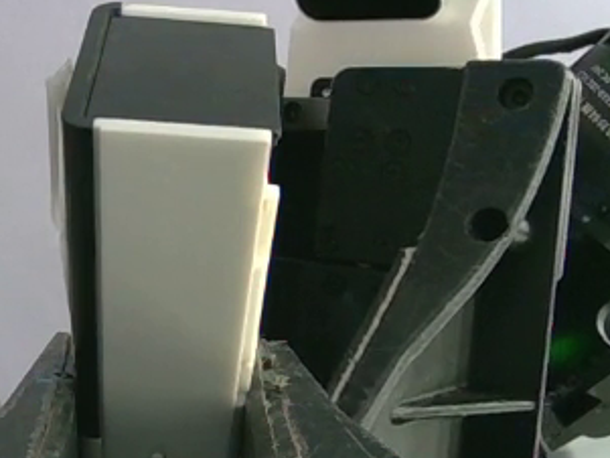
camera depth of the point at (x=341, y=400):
16.4 centimetres
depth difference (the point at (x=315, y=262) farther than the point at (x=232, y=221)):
13.8 centimetres
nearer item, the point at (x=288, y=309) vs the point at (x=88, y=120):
The point at (x=88, y=120)
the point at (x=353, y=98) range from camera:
23.0 centimetres
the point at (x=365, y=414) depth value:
16.3 centimetres
